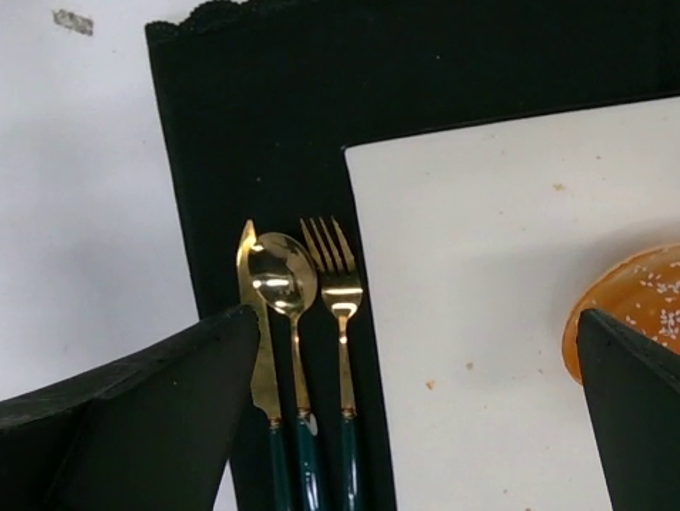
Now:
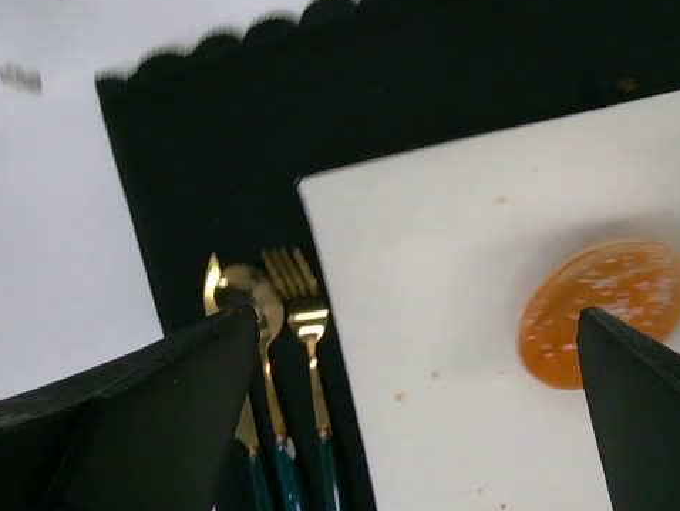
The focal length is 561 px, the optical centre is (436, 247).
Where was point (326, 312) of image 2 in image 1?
[361, 290]
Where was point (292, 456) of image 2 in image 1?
[313, 432]
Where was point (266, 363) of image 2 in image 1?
[295, 335]
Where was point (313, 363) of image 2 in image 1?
[343, 340]
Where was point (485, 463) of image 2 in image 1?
[514, 463]
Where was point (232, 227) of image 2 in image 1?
[272, 191]
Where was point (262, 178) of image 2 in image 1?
[307, 143]
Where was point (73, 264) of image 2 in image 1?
[111, 215]
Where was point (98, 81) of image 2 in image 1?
[148, 27]
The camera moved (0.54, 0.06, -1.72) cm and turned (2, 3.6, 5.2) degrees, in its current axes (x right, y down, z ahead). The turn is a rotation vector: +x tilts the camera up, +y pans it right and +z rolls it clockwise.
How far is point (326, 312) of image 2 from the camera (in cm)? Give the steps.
In image 1: (361, 290)
Lens distortion: small
Without the rotation = (361, 290) rotated by (-2, -3.6, -5.2) degrees = (330, 319)
Parallax in y = 319 - 312 = 7 px, too small to triangulate
Estimated depth ~ 30.7 cm
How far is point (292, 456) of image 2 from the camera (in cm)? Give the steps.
In image 1: (313, 432)
Lens distortion: small
Without the rotation = (313, 432) rotated by (-2, -3.6, -5.2) degrees = (293, 469)
Parallax in y = 469 - 456 = 13 px
Pixels from centre = 469 - 247 = 222 px
Depth = (focal length * move down - pixels from centre * move ahead) / parallax = (561 * 0.06 - 222 * (-1.72)) / 13 = (33.66 - (-381.84)) / 13 = 415.5 / 13 = 32.0 cm
